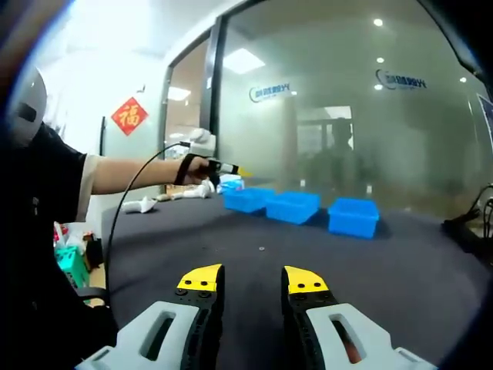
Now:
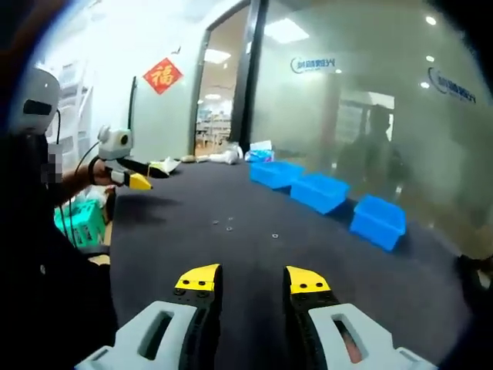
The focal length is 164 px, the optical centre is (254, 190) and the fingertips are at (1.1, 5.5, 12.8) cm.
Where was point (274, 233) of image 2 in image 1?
[260, 246]
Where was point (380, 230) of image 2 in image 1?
[356, 222]
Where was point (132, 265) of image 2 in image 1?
[130, 292]
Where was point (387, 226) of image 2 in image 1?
[362, 217]
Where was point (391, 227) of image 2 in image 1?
[367, 217]
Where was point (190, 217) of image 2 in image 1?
[177, 246]
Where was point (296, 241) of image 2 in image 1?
[281, 251]
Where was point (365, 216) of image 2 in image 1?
[340, 214]
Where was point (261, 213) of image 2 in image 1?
[243, 233]
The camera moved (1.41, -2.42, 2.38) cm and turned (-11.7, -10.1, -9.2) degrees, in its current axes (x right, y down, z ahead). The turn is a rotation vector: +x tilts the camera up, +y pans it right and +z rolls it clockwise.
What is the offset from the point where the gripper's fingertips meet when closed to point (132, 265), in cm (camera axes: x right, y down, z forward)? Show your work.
Match in image 1: (130, 292)
Lens distortion: too large to triangulate
Depth by eye ≈ 15.2 cm
Right of the camera ≈ -15.8 cm
Down from the camera ≈ 9.8 cm
From the fingertips = (right, down, depth) − fingertips = (-15.8, 9.8, 15.2) − (1.1, 5.5, 12.8) = (-16.9, 4.3, 2.4) cm
Between the fingers? no
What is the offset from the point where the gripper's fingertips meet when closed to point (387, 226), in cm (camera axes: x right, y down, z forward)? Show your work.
Match in image 1: (362, 217)
Lens distortion: noticeable, but triangulation still works here
With the camera's turn undone = (362, 217) rotated by (11.7, 10.1, 9.2) degrees = (402, 206)
Parallax in y = 206 − 226 = -20 px
Pixels from centre = 206 − 190 = 16 px
Depth = (focal length × move down − pixels from centre × move ahead) / parallax = (164 × (-2.42) − 16 × 2.38) / (-20) = (-396.88 − 38.08) / (-20) = -434.96 / (-20) = 21.7 cm
Right of the camera ≈ 24.0 cm
Down from the camera ≈ 6.5 cm
From the fingertips = (right, down, depth) − fingertips = (24.0, 6.5, 21.7) − (1.1, 5.5, 12.8) = (22.9, 1.0, 8.9) cm
Between the fingers? no
